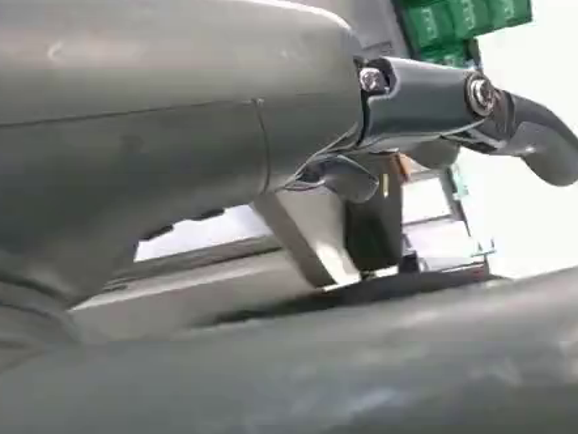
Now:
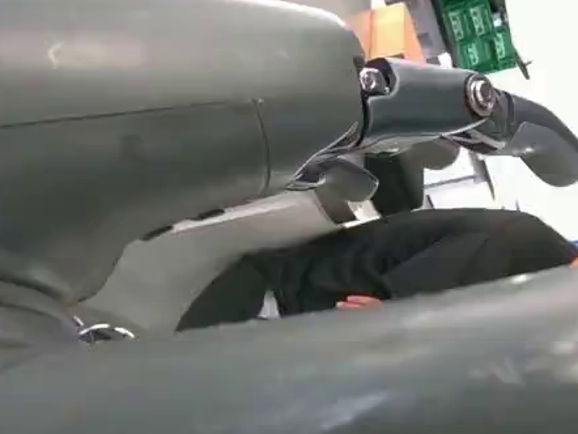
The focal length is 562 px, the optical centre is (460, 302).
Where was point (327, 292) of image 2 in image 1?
hidden
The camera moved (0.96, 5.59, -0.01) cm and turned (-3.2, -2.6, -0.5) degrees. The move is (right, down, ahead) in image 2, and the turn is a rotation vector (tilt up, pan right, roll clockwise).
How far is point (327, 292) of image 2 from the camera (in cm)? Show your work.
In image 1: hidden, so can't triangulate
Depth ~ 98.0 cm
